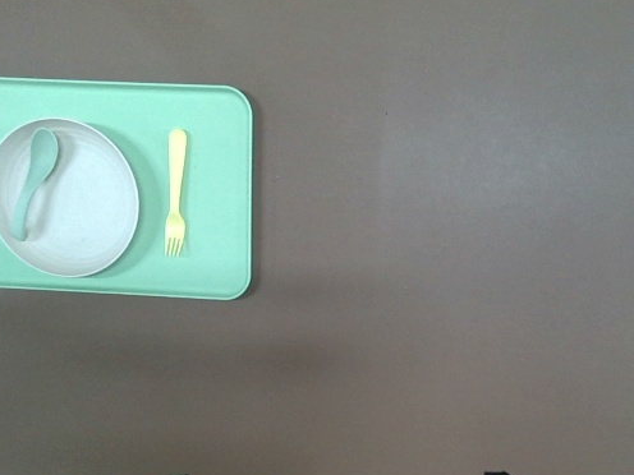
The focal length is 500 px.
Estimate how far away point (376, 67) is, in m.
0.595
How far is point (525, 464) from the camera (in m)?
0.673
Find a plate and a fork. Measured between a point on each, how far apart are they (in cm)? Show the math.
Plate: at (81, 216), depth ≈ 64.0 cm
Fork: at (178, 189), depth ≈ 62.9 cm
Offset across the image ≈ 13.6 cm
Depth offset = 64.0 - 62.9 = 1.1 cm
Straight-line distance = √(offset across the image² + depth offset²) = √(13.6² + 1.1²) = 13.6 cm
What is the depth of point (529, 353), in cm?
64.6
